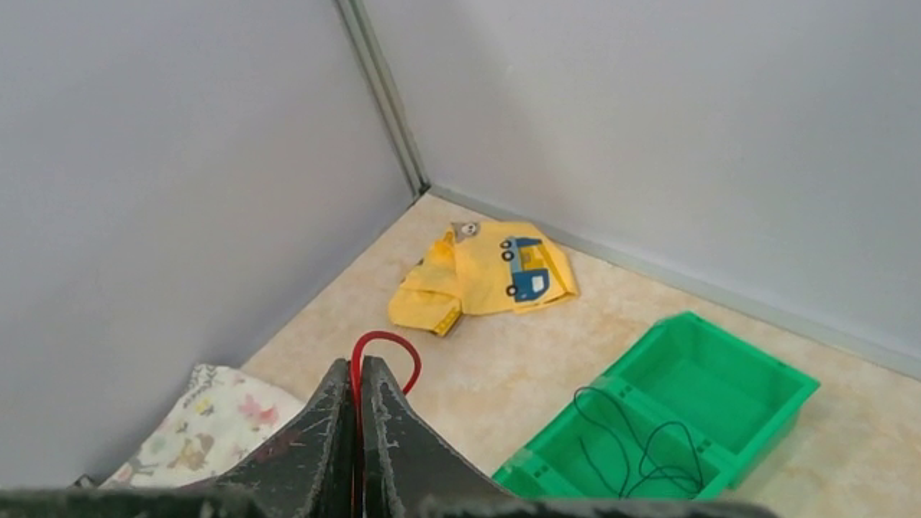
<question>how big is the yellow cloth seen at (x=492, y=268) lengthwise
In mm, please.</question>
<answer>241 millimeters.</answer>
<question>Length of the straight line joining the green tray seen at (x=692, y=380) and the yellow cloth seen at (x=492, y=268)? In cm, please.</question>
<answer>29.9 centimeters.</answer>
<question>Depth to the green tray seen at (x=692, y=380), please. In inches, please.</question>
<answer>27.6 inches.</answer>
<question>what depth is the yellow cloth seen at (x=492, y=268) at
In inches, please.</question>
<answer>35.0 inches.</answer>
